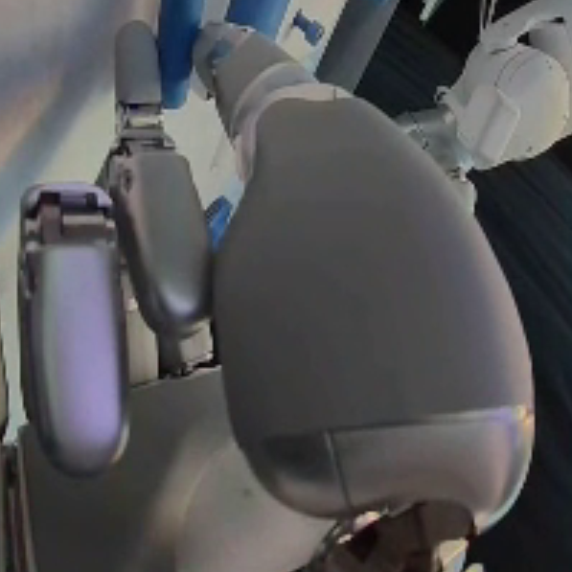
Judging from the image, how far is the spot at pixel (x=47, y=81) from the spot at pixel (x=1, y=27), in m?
0.027 metres

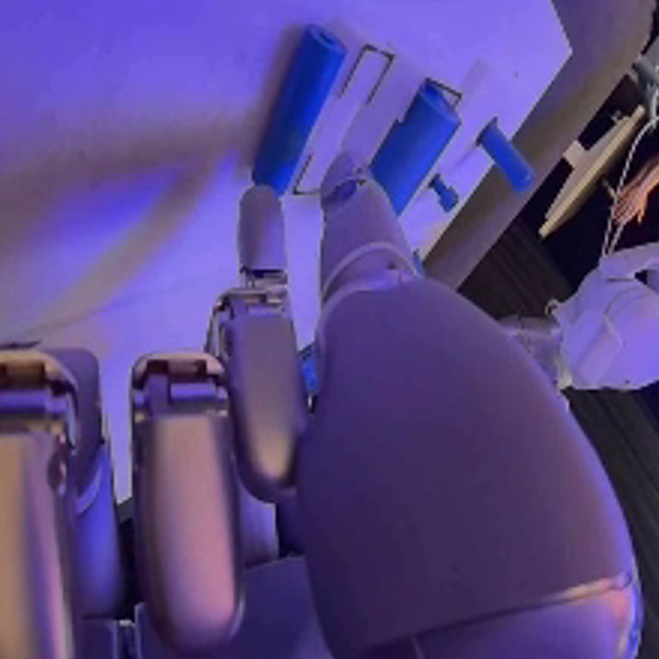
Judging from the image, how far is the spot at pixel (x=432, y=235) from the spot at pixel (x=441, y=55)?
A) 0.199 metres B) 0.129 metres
A

